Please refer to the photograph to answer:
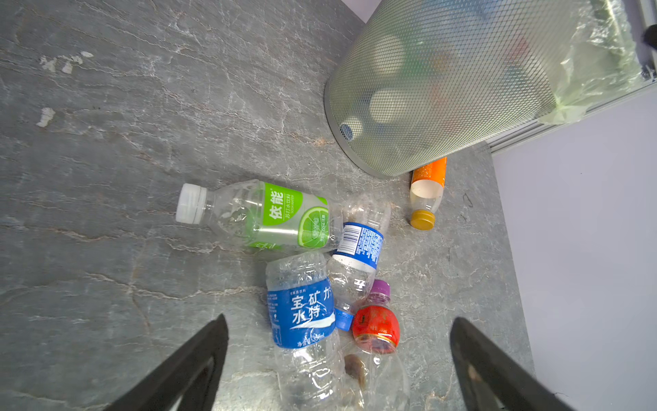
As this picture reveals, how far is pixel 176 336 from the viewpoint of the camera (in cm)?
19.9

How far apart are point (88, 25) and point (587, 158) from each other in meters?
1.07

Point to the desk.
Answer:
(106, 142)

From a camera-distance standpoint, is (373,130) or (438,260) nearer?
(373,130)

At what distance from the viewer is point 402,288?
14.78 inches

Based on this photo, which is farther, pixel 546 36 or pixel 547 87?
pixel 547 87

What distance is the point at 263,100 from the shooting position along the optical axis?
317 millimetres

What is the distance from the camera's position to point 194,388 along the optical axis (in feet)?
0.27

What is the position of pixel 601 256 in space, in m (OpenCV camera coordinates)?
(0.678, 0.129, 0.583)

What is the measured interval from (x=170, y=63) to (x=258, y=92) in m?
0.10

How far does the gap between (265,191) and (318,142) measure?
159mm

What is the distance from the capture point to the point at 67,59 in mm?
207

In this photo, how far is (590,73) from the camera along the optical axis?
0.608 ft

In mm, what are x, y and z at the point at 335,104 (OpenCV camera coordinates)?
(4, -142, 361)

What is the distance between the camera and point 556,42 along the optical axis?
179 millimetres

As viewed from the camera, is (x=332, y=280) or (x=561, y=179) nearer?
(x=332, y=280)

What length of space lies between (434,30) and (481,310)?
512 millimetres

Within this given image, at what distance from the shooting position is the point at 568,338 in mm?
569
